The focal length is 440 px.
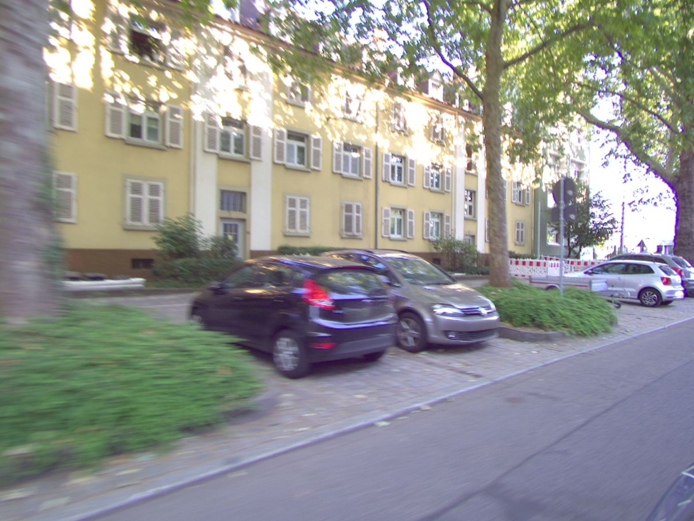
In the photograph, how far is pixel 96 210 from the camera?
49.1 ft

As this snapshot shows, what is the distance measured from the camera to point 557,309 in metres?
8.61

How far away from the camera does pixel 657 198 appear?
3205 centimetres

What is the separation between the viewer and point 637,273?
48.8 ft

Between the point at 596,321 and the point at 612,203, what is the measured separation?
2814 centimetres

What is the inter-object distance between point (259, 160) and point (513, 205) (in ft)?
69.8

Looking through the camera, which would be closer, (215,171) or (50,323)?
(50,323)

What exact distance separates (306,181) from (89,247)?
9463mm

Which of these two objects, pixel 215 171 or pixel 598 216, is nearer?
pixel 215 171

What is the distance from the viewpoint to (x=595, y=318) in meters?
8.89

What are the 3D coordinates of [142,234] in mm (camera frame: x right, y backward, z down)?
(-7453, -15993, -924)

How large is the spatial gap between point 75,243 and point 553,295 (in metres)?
14.4

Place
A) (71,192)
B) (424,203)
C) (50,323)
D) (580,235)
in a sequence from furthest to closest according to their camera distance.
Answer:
(580,235), (424,203), (71,192), (50,323)

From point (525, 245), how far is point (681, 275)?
19.8 m

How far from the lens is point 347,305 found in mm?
5309

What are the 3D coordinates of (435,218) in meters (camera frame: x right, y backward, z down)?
(5.38, -27.16, -2.49)

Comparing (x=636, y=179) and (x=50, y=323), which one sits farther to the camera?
(x=636, y=179)

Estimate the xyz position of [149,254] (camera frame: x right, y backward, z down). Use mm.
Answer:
(-7253, -16077, -221)

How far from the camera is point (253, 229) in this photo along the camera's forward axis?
1878cm

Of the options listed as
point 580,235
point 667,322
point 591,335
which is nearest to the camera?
point 591,335

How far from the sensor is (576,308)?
9116 mm

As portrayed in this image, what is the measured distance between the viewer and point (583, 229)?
32312 mm

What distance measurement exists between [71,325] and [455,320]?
16.3 feet
